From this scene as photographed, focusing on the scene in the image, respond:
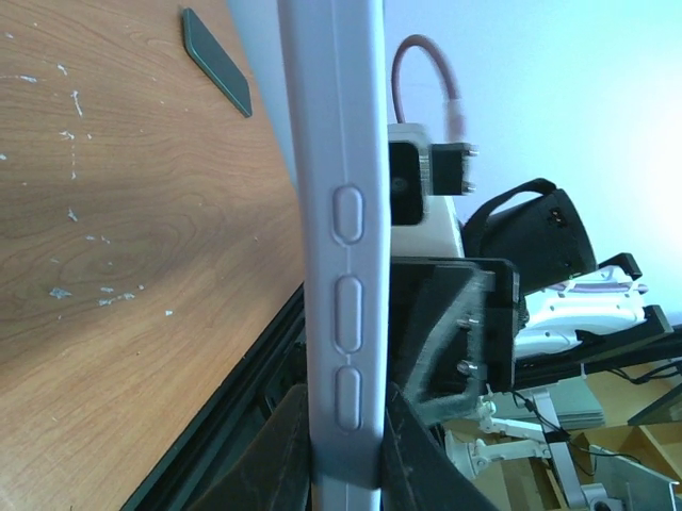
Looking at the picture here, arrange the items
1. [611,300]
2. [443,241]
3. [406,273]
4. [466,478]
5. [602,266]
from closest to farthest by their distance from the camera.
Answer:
[466,478] → [406,273] → [443,241] → [611,300] → [602,266]

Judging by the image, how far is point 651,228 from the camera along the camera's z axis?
683mm

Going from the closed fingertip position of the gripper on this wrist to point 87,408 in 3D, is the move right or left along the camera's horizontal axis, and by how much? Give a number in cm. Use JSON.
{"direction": "left", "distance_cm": 14.3}

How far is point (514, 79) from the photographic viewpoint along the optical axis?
655 mm

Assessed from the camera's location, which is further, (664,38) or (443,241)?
(664,38)

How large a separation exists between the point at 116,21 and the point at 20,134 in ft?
0.604

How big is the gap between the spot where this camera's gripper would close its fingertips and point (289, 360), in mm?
391

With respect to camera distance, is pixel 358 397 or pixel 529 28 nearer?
pixel 358 397

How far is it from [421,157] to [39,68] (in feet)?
0.859

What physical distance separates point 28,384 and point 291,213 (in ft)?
1.602

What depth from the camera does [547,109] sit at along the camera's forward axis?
0.658m

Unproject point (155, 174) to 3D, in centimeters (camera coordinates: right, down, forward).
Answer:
(-15.7, -7.1, 35.8)

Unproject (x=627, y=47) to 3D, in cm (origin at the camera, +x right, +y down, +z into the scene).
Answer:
(43.2, -31.3, 61.5)

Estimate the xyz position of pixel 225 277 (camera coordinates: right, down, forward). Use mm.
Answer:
(-113, 21, 419)

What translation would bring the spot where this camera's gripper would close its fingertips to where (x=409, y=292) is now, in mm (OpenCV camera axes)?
(30, -20, 85)

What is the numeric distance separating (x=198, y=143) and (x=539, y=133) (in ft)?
1.746

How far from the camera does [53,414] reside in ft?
0.708

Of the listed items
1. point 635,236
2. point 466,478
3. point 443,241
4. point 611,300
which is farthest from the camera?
point 635,236

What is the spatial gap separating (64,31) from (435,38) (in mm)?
537

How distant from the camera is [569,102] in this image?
65.0 centimetres

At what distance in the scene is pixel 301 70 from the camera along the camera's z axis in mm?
50

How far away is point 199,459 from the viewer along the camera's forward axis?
0.060 m

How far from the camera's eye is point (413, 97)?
687 mm

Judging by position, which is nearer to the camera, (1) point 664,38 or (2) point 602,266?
(2) point 602,266

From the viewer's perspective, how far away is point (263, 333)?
0.463 m

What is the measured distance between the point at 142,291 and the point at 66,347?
76 millimetres

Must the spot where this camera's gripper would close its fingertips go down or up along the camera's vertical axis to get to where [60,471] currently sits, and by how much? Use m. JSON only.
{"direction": "down", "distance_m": 0.075}
